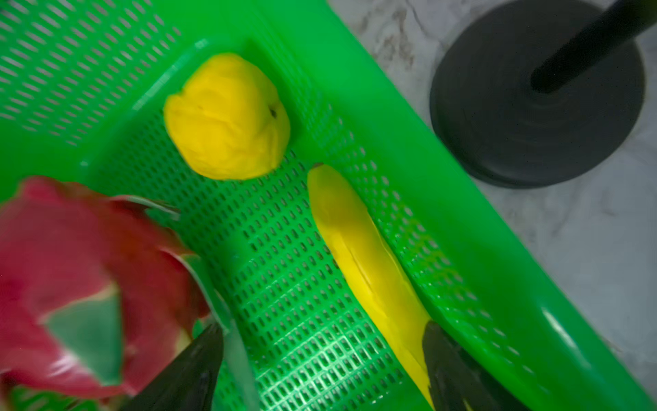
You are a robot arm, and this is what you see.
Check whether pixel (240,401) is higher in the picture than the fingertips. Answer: No
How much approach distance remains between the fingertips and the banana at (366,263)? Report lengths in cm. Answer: 4.4
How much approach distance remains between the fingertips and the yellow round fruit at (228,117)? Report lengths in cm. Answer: 7.5
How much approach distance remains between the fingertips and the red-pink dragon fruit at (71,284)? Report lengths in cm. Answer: 1.7
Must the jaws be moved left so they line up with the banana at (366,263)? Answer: No
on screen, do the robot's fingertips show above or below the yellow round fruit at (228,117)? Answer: Below
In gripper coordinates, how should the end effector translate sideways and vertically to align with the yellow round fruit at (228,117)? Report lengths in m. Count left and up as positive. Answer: [0.052, 0.070]
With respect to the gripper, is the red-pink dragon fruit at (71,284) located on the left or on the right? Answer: left
